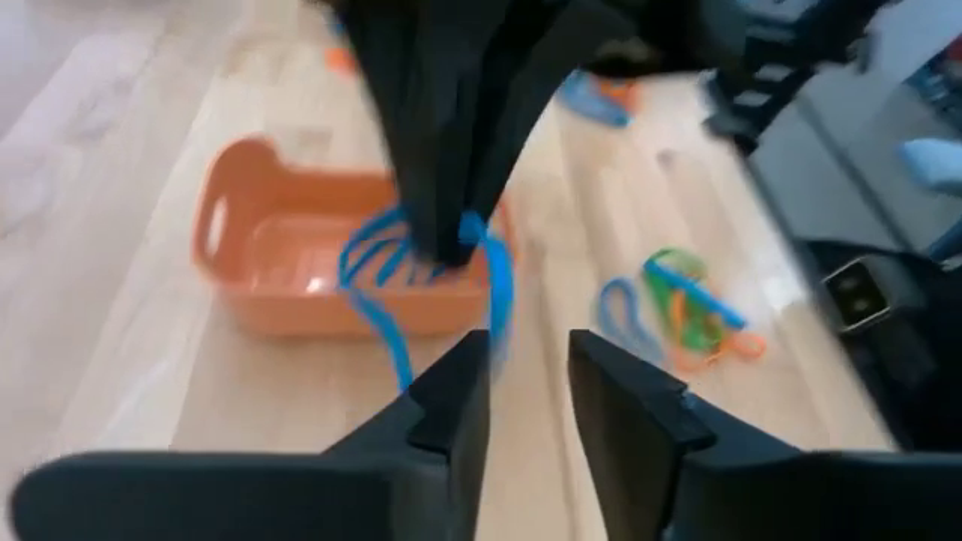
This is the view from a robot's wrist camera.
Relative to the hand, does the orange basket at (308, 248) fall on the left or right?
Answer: left
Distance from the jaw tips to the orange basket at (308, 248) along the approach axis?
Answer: roughly 7.2 in
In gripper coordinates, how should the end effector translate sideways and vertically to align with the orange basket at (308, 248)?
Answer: left 4.6 in, then down 1.2 in
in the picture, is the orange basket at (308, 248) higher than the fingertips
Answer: yes
